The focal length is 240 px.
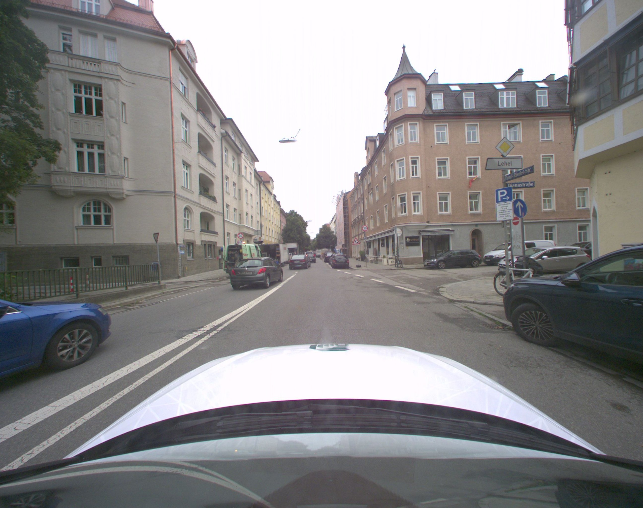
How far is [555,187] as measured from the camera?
23.4 meters

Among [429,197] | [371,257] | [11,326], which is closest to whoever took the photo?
[11,326]

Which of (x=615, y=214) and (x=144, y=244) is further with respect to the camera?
(x=144, y=244)

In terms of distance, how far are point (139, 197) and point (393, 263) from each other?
22.2 metres

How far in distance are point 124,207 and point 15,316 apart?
1875 centimetres

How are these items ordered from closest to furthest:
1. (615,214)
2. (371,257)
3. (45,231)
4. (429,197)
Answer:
(615,214)
(45,231)
(429,197)
(371,257)

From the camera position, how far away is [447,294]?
8545mm

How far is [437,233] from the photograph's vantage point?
22.9 meters

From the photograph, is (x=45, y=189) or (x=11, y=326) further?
(x=45, y=189)

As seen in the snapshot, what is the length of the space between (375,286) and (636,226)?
26.0 feet

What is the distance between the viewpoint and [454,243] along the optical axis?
915 inches

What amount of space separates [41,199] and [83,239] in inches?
133

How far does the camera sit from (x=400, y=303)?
7272 mm

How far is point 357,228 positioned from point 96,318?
46.0m

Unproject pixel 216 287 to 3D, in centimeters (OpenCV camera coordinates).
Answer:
(-573, 178, 1263)

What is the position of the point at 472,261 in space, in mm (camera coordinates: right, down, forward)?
(11216, 648, 18379)

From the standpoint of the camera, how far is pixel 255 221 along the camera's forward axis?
4132 cm

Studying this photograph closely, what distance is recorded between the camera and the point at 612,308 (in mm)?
2865

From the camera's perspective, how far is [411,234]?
2311 centimetres

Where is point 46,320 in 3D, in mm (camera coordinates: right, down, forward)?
(-3715, 892, 3193)

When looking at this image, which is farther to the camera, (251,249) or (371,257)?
(371,257)

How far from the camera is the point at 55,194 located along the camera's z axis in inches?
644

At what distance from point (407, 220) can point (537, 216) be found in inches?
506
